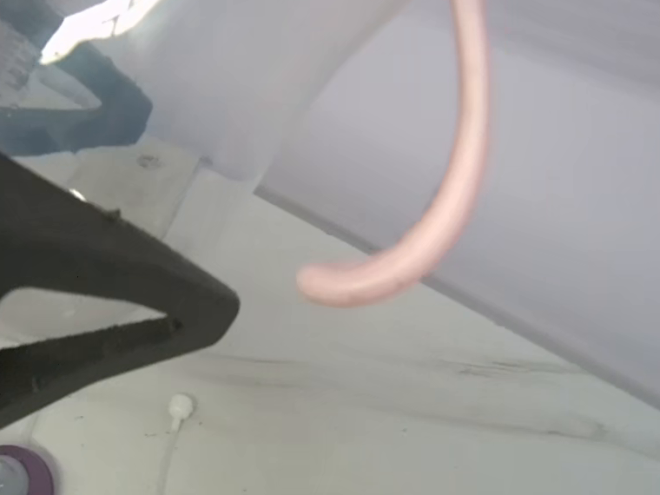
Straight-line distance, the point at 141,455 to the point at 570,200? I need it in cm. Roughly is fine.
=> 39 cm
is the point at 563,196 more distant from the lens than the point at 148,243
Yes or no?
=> Yes
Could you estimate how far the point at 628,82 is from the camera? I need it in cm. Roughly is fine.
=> 50 cm
